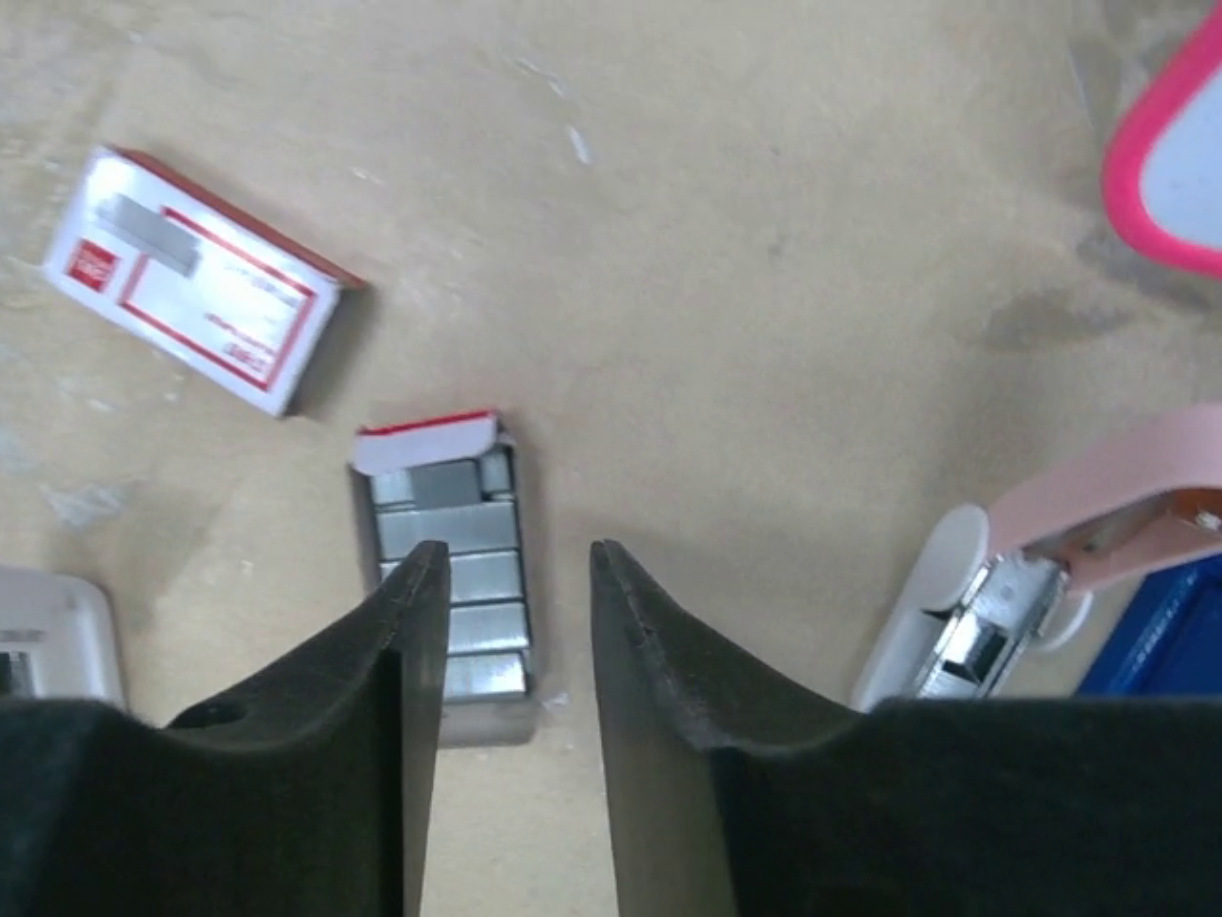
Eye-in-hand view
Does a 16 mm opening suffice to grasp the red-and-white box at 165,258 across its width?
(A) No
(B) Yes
(A) No
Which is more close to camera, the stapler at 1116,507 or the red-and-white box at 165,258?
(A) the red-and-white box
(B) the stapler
(B) the stapler
